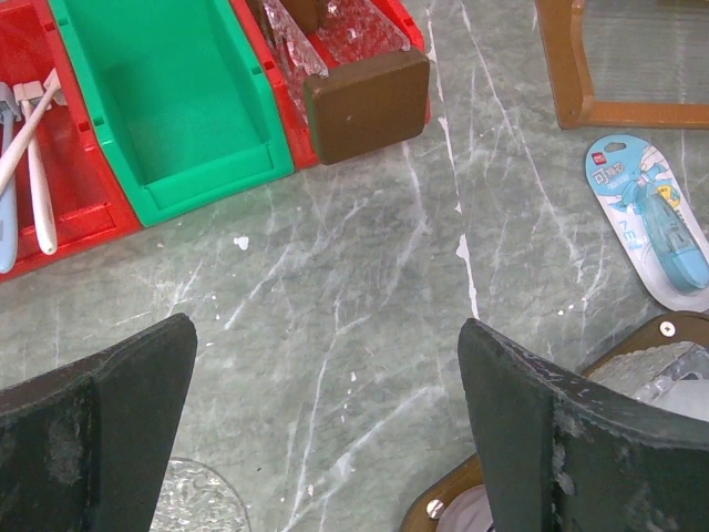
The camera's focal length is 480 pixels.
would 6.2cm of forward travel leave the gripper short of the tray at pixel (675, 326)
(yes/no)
Yes.
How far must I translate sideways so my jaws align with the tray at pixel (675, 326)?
Right by 10.0in.
